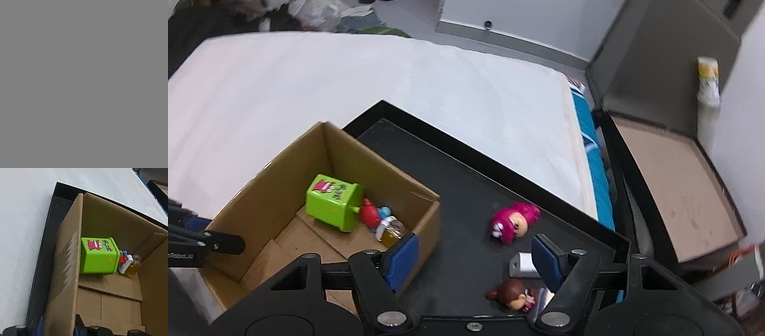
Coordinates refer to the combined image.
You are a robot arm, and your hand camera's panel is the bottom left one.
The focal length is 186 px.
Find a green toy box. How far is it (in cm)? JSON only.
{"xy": [98, 255], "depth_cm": 23.1}
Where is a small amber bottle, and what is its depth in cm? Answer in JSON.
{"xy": [133, 267], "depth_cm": 27.7}
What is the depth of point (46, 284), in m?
0.249
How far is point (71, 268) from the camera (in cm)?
15.1
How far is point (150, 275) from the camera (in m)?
0.262
